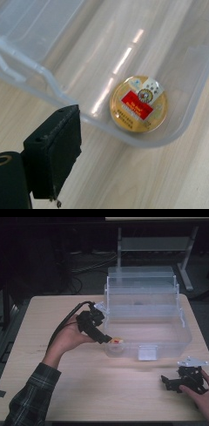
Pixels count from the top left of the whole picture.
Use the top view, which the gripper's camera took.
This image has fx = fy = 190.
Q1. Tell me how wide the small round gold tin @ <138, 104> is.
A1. 6.8 centimetres

